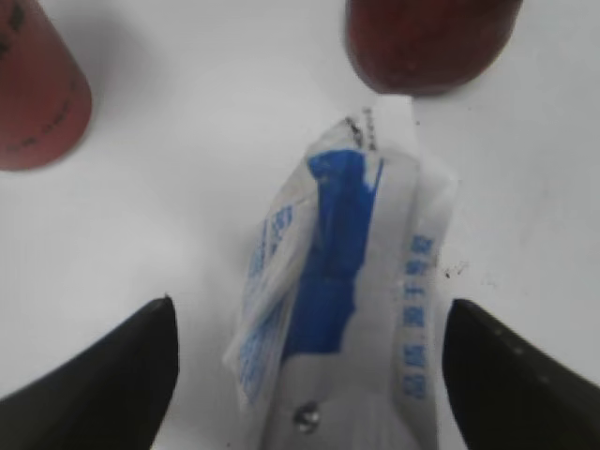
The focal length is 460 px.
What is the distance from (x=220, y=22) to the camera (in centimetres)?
20.7

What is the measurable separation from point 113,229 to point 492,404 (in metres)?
0.146

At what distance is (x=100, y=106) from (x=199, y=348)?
0.346ft

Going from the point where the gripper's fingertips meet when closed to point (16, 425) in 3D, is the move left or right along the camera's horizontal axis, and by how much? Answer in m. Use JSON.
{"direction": "left", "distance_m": 0.043}

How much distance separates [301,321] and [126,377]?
37 mm

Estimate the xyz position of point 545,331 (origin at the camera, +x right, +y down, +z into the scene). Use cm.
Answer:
(10.8, 5.3, 20.6)

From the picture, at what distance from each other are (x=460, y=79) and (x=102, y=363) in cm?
17.3

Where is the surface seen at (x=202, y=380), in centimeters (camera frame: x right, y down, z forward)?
(-3.8, 6.4, 17.7)

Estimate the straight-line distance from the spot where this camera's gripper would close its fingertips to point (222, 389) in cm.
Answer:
7.6

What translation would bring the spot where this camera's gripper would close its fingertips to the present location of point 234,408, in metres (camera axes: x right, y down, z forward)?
(-0.028, 0.043, 0.057)

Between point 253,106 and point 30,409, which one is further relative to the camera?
point 253,106

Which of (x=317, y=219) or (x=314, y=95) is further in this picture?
(x=314, y=95)

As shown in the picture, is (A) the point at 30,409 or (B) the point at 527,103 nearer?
(A) the point at 30,409

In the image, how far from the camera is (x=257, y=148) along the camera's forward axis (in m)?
0.199

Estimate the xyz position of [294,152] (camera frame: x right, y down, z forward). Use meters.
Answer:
(-0.004, -0.026, 0.202)

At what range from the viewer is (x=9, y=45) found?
0.123 m

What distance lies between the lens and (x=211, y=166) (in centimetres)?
19.4

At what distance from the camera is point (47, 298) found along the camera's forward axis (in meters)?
0.172

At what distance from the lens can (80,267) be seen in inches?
6.94

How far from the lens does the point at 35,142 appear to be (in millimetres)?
163

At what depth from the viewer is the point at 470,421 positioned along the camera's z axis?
10.4 cm

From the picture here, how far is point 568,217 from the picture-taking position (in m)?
0.219

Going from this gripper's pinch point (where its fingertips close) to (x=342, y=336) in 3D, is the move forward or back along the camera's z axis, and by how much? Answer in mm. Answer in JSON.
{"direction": "back", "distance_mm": 37}

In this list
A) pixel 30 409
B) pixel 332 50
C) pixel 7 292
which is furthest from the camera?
pixel 332 50

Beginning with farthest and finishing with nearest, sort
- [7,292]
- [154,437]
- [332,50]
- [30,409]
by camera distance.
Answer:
[332,50] → [7,292] → [154,437] → [30,409]

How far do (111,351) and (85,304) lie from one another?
9.5cm
